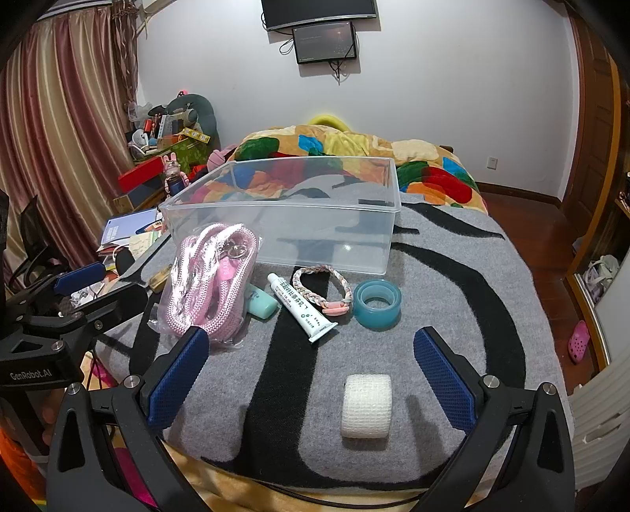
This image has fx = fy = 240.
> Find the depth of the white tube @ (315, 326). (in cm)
17.8 centimetres, roughly.
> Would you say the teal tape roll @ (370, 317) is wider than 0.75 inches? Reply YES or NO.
YES
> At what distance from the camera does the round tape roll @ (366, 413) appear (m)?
I'd estimate 0.099 metres.
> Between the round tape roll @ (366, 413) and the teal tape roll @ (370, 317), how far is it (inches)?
Roughly 3.4 inches.
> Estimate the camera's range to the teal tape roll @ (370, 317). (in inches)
7.0 inches, roughly.
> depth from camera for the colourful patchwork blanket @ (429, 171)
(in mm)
I'd estimate 633 millimetres.
